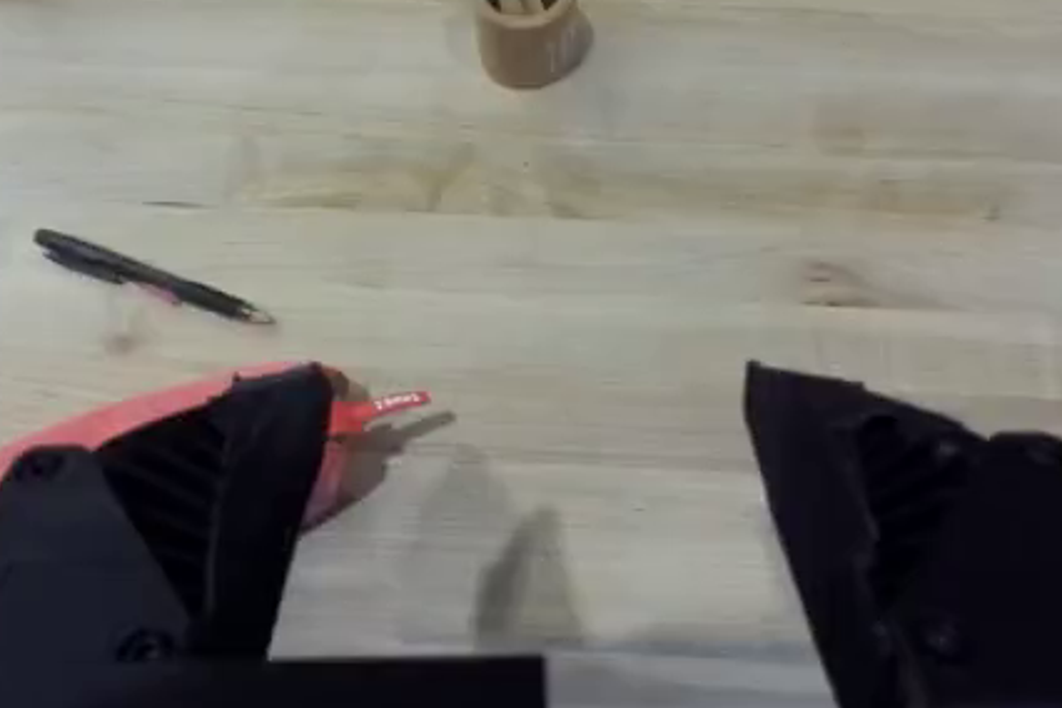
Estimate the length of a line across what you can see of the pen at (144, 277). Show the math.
Physical size: about 14.2 cm
Edge pixels: (35, 241), (272, 320)
Size in pixels = sqrt((272 - 35)^2 + (320 - 241)^2) = 250 px
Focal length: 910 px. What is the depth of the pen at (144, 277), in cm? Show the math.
Depth = focal length * physical size / size in pixels = 910 * 14.2 / 250 = 51.7 cm
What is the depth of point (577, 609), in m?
0.438
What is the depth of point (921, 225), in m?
0.499
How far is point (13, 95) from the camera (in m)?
0.547
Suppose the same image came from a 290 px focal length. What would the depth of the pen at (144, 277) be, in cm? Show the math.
Depth = focal length * physical size / size in pixels = 290 * 14.2 / 250 = 16.5 cm
